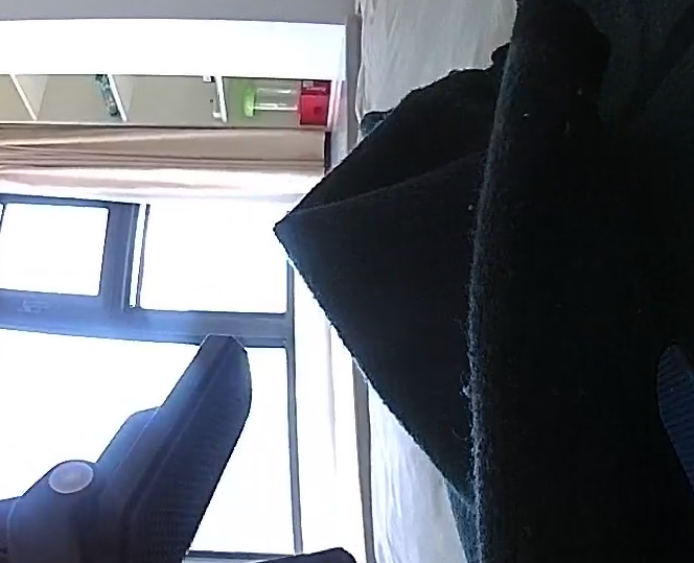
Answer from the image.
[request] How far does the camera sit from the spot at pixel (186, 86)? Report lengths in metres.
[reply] 2.56 meters
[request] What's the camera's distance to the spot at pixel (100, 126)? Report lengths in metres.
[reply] 2.67 meters
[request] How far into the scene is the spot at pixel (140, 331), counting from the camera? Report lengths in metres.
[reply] 2.72 meters
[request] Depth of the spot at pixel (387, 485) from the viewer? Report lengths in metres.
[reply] 0.73 meters
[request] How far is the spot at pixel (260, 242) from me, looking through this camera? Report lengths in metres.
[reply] 2.87 meters
